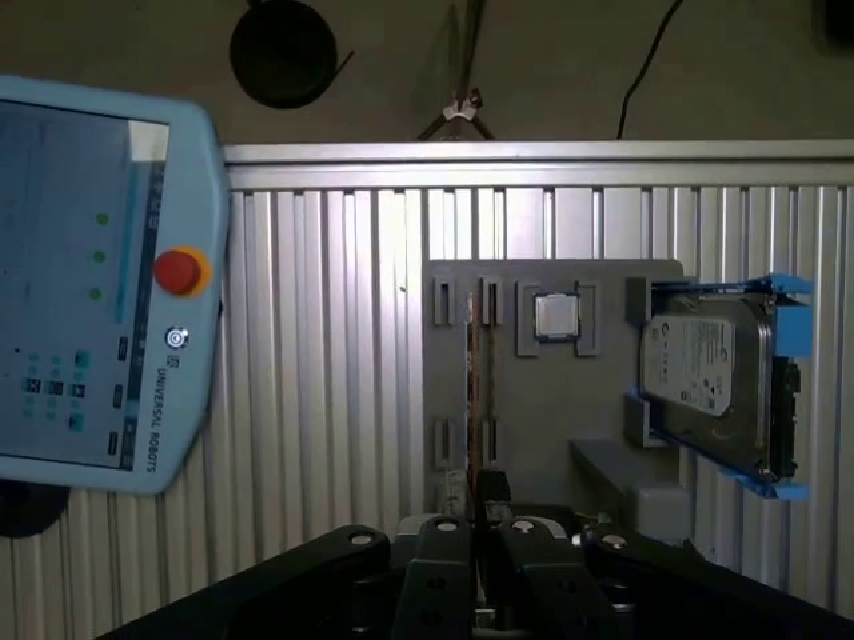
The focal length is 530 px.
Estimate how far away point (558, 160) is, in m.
0.418
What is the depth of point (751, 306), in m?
0.285
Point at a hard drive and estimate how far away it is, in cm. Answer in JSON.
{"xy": [722, 346], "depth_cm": 30.8}
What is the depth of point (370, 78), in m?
1.224
